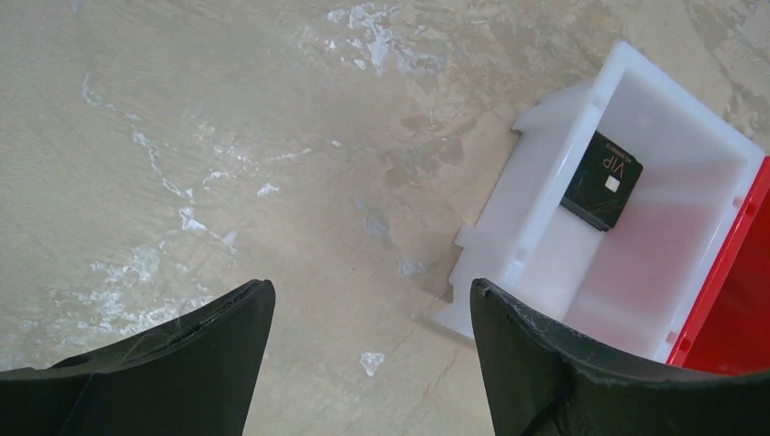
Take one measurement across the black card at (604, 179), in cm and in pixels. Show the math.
Real span ≈ 5.8 cm
Opposite edges: (584, 220), (620, 148)
Span in the image = √((620 − 584)² + (220 − 148)²) = 80 px
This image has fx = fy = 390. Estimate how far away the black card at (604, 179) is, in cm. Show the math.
Distance = focal length × real span ÷ span in the image = 390 × 5.8 ÷ 80 = 28.3 cm
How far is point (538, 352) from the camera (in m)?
0.083
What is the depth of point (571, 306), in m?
0.297
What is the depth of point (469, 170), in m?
0.270
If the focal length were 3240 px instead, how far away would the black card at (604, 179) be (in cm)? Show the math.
Distance = focal length × real span ÷ span in the image = 3240 × 5.8 ÷ 80 = 234.9 cm
